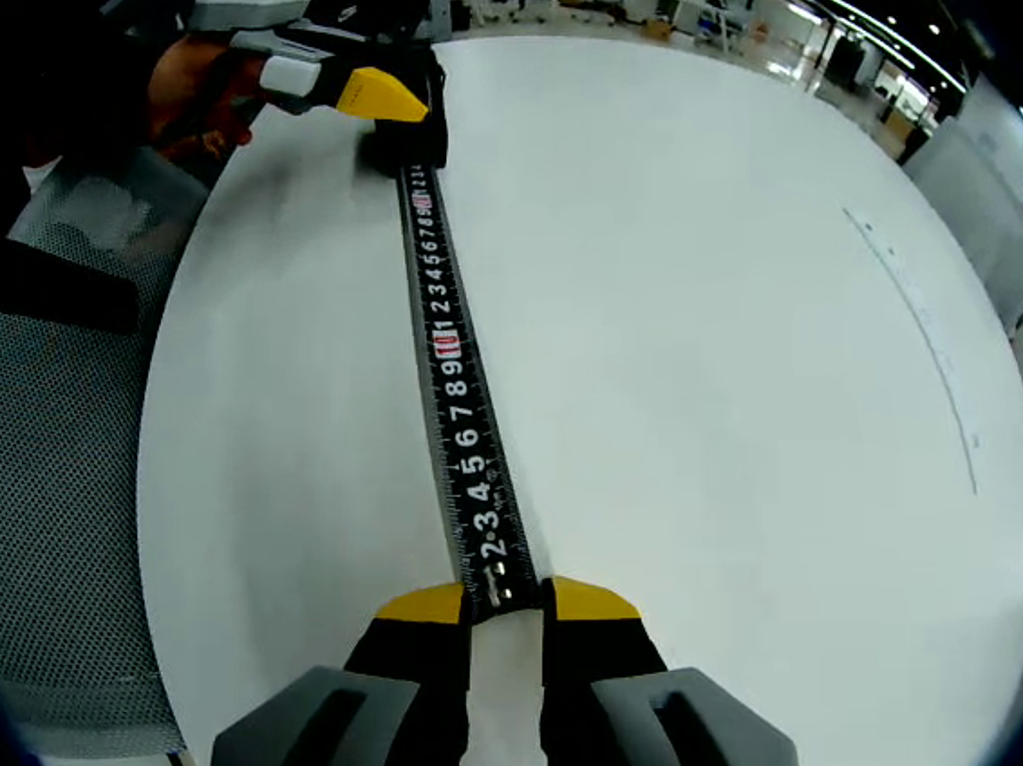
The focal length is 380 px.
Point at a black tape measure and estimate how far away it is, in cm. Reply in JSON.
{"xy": [474, 483], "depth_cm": 11.9}
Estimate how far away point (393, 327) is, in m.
0.170
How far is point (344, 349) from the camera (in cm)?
16.5
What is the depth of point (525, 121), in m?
0.247
